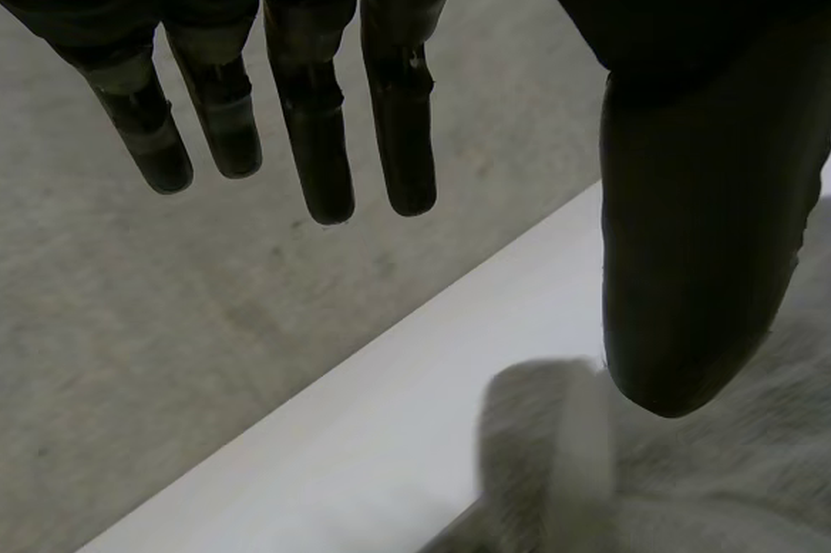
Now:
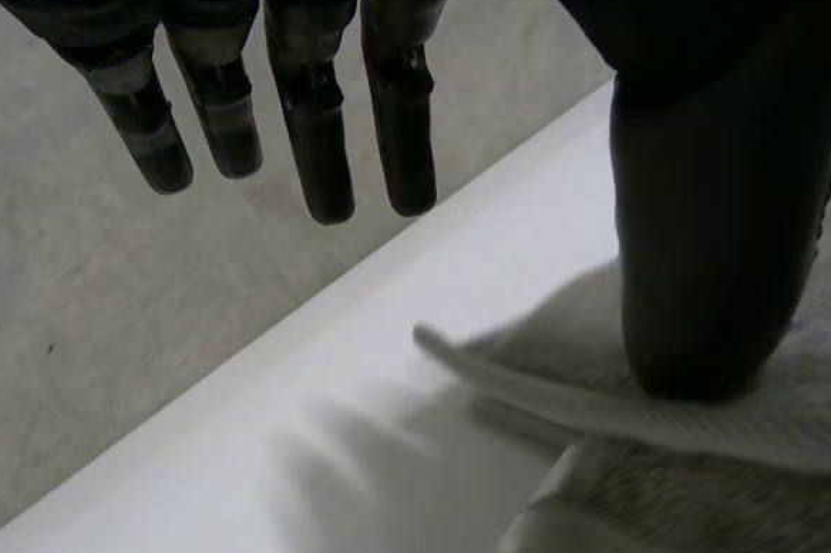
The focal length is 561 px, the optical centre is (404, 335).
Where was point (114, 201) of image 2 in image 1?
[109, 322]
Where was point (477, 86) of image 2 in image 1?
[437, 218]
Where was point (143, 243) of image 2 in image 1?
[132, 358]
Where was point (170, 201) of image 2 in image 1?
[159, 320]
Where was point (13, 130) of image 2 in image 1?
[26, 262]
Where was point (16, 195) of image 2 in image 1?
[23, 318]
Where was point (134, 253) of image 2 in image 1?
[123, 367]
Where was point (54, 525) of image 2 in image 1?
out of view
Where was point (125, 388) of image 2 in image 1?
[106, 488]
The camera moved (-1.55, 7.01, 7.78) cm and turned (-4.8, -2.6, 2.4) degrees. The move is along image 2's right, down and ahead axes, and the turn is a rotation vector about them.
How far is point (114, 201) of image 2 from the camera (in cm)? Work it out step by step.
Match in image 1: (109, 322)
Lens distortion: small
Without the rotation = (109, 322) rotated by (4.8, 2.6, -2.4) degrees = (138, 287)
Parallax in y = 287 − 201 = 86 px
Pixels from centre = 287 − 335 = -48 px
Depth = (focal length × move down − pixels from centre × move ahead) / parallax = (561 × 7.01 − (-48) × 7.78) / 86 = (3932.61 − (-373.44)) / 86 = 4306.05 / 86 = 50.1 cm
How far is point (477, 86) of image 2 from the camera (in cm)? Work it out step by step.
Match in image 1: (437, 218)
Lens distortion: small
Without the rotation = (437, 218) rotated by (4.8, 2.6, -2.4) degrees = (458, 166)
Parallax in y = 166 − 86 = 80 px
Pixels from centre = 166 − 335 = -169 px
Depth = (focal length × move down − pixels from centre × move ahead) / parallax = (561 × 7.01 − (-169) × 7.78) / 80 = (3932.61 − (-1314.82)) / 80 = 5247.43 / 80 = 65.6 cm
